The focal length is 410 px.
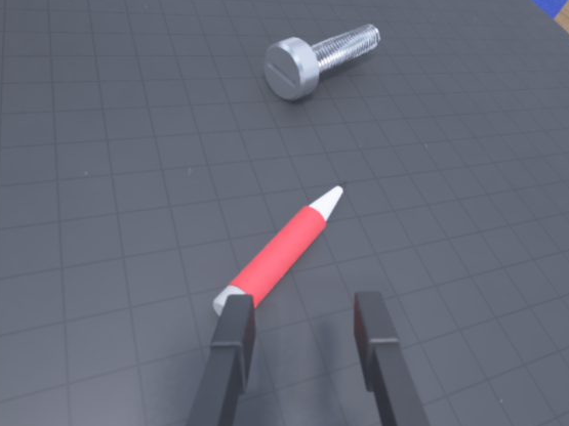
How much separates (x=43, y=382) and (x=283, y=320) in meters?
0.098

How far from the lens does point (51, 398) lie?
157 mm

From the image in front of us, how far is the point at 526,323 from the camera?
0.722 feet

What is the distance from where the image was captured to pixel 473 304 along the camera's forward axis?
8.66 inches

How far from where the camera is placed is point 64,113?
238mm

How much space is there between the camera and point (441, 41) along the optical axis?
385 mm

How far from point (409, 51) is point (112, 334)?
32.6cm

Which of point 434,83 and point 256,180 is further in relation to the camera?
point 434,83

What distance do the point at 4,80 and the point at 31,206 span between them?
9.4 centimetres

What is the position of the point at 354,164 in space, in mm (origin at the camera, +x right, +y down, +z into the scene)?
(45, -31, 263)

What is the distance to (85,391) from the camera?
0.526 feet

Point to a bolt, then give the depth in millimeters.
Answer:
(300, 64), 257 millimeters

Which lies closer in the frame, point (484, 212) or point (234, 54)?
point (484, 212)

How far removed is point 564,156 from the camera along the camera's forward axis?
0.319 metres

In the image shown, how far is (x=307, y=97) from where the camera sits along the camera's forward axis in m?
0.293

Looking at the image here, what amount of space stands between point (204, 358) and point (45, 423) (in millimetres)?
59

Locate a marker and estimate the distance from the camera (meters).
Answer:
(281, 251), 0.196 meters

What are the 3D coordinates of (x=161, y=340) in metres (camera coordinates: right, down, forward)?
(-0.052, 0.054, 0.177)
